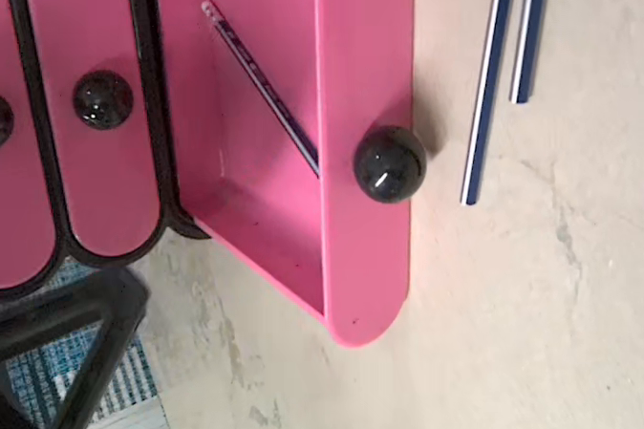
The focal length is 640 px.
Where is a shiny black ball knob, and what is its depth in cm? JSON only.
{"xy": [390, 157], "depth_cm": 26.3}
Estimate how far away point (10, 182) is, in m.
0.347
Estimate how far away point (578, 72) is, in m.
0.219
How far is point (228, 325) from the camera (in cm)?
55.3
